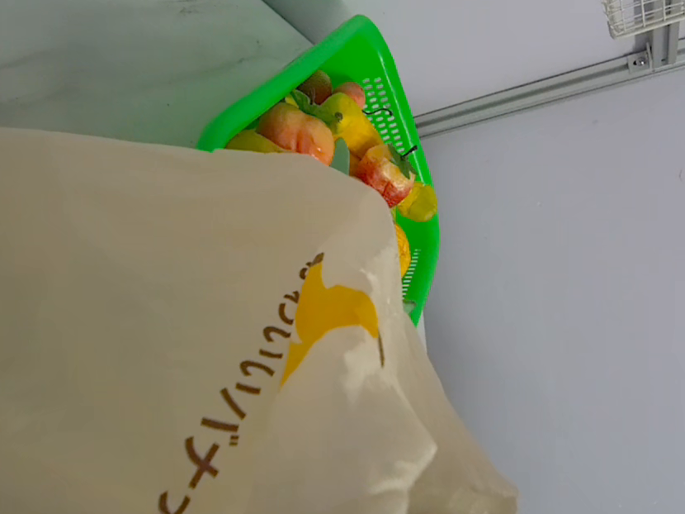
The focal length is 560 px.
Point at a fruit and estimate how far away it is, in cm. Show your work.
Location: (376, 163)
Edges: (363, 154), (409, 194)
Size in pixels = sqrt((409 - 363)^2 + (194 - 154)^2) = 61 px
Real size ≈ 6.1 cm
Depth = focal length * real size / size in pixels = 560 * 6.1 / 61 = 56.0 cm
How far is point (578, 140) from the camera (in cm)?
85.4
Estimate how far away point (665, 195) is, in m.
0.791
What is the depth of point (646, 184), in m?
0.804
